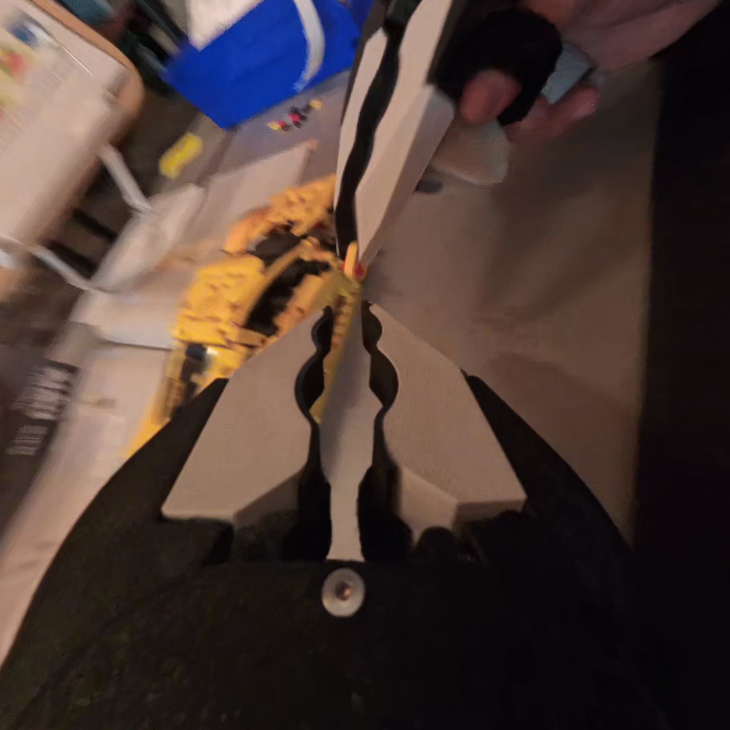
depth at the blue bag @ (259, 54)	405 mm
the spot at (390, 102) distance from viewpoint	128 mm
the spot at (551, 319) distance from the blue bag @ (259, 54)	472 mm
deeper of the spot at (249, 40) and the spot at (180, 391)	The spot at (249, 40)
measured depth of the spot at (3, 579)	323 mm
Euclidean the spot at (180, 391)–the spot at (106, 170)	2475 mm
measured depth of the spot at (106, 170)	1939 mm
